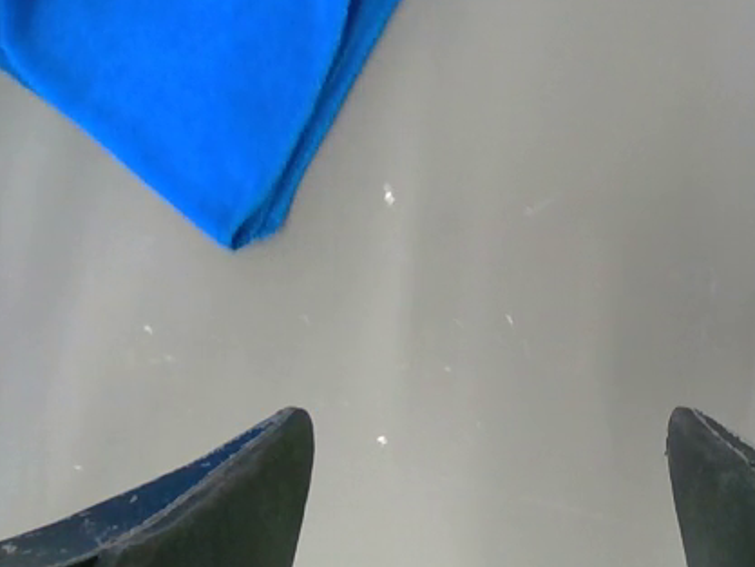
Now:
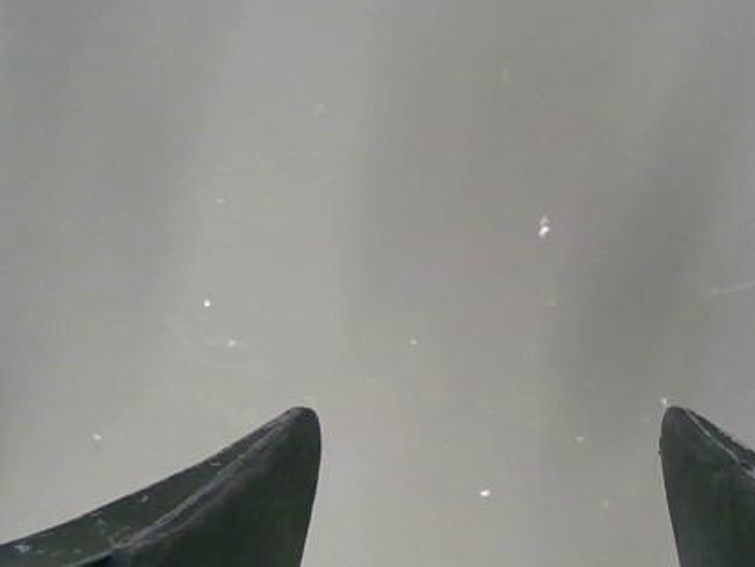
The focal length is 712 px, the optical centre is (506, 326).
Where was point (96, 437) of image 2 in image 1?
[80, 471]
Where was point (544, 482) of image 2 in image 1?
[427, 421]
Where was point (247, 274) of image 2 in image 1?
[176, 299]
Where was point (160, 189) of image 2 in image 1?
[105, 247]
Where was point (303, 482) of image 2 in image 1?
on the gripper
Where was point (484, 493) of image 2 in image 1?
[381, 443]
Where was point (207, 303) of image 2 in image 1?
[149, 332]
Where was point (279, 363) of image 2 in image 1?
[209, 368]
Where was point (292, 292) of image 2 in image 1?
[210, 305]
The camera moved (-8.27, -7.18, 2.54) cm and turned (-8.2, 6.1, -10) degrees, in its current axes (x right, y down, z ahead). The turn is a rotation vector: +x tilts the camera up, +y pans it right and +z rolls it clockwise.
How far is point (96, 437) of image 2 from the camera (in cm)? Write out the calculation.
In image 1: (80, 471)
Lens distortion: small
With the camera's turn undone = (80, 471) rotated by (8.2, -6.1, 10) degrees = (-36, 287)
Shift in y = 287 - 437 = -150 px
Pixels from centre = 287 - 326 = -39 px
Depth = (focal length * move down - pixels from centre * move ahead) / shift = (712 * (-7.18) - (-39) * 2.54) / (-150) = (-5112.16 - (-99.06)) / (-150) = -5013.1 / (-150) = 33.4 cm
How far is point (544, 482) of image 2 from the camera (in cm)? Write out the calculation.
In image 1: (427, 421)
Lens distortion: small
With the camera's turn undone = (427, 421) rotated by (8.2, -6.1, 10) degrees = (344, 298)
Shift in x = 344 - 544 = -200 px
Pixels from centre = 344 - 506 = -162 px
Depth = (focal length * move right - pixels from centre * move ahead) / shift = (712 * (-8.27) - (-162) * 2.54) / (-200) = (-5888.24 - (-411.48)) / (-200) = -5476.76 / (-200) = 27.4 cm
